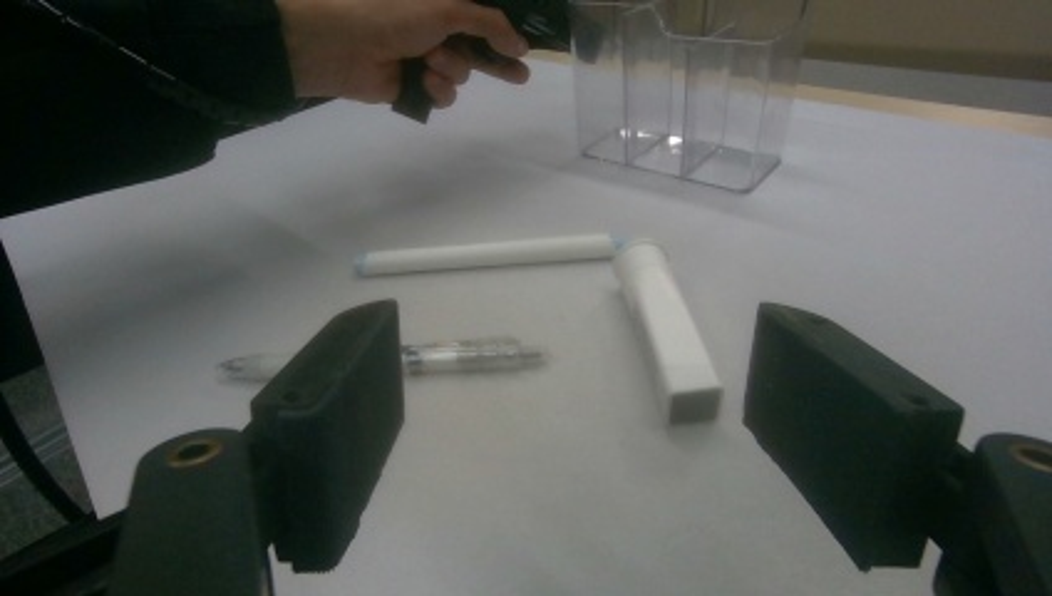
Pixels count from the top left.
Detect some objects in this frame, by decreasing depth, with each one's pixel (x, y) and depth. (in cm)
- clear plastic organizer: [695, 90]; 30.5 cm
- white marker: [564, 249]; 28.5 cm
- clear plastic pen: [490, 353]; 24.0 cm
- white marker: [690, 388]; 18.6 cm

